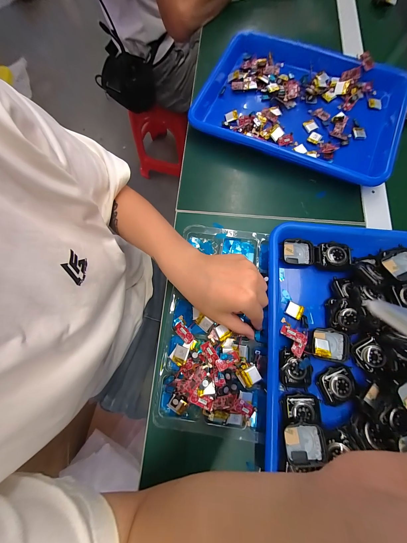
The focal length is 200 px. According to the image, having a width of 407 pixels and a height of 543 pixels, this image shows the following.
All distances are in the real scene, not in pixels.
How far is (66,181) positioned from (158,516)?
291 millimetres

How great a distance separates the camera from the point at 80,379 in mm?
219

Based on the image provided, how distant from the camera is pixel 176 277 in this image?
235 mm

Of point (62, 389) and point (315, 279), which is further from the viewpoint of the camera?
point (315, 279)

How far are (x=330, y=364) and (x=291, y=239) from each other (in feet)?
0.529

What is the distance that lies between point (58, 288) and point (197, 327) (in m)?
0.163

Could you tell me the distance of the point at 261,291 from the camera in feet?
0.738

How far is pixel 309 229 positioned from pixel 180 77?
84.9 centimetres

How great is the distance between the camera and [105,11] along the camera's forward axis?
0.524 m

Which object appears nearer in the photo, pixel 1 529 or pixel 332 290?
pixel 1 529

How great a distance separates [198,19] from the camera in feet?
1.427

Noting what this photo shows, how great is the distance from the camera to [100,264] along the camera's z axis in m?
0.252

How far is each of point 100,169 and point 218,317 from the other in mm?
238

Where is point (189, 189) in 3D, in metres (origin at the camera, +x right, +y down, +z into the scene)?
(-0.023, -0.133, 0.332)

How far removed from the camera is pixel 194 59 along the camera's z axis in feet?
2.544

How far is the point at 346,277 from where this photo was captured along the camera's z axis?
10.51 inches

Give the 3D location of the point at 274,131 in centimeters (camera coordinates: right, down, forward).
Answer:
(11.5, -22.9, 33.4)

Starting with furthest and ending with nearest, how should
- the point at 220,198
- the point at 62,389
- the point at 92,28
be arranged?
the point at 92,28
the point at 220,198
the point at 62,389

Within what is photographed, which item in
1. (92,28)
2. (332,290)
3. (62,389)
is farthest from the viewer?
(92,28)

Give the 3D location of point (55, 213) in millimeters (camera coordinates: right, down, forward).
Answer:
(-147, -58, 203)

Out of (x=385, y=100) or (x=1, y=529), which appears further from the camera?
(x=385, y=100)

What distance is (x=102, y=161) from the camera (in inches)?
10.74

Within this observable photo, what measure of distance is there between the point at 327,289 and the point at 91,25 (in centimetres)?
89.7
